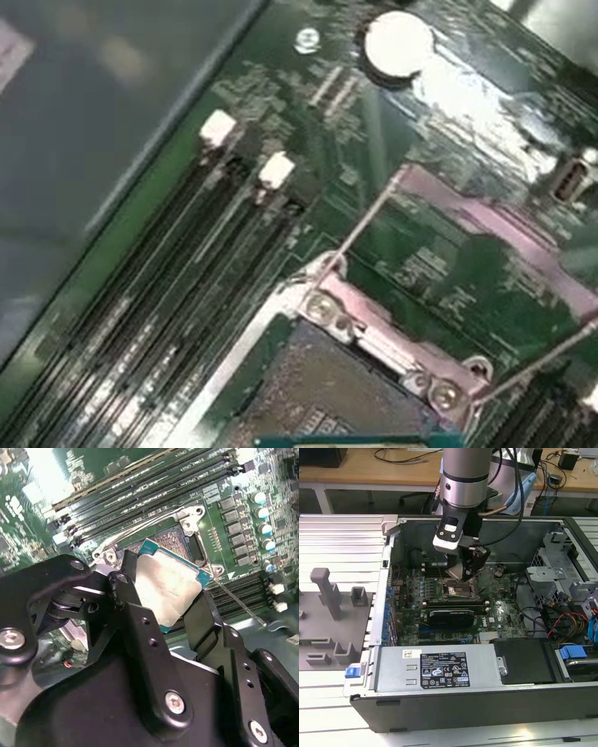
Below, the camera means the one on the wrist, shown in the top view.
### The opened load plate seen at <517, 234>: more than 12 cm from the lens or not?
Yes.

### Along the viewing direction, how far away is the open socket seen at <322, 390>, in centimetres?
About 22.0 cm.

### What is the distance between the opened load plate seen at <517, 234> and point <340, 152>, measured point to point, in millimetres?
61 mm or so.

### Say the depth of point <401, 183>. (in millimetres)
Roughly 228 mm.

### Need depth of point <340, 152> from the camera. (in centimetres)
About 22.9 cm.

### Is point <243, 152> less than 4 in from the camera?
No.

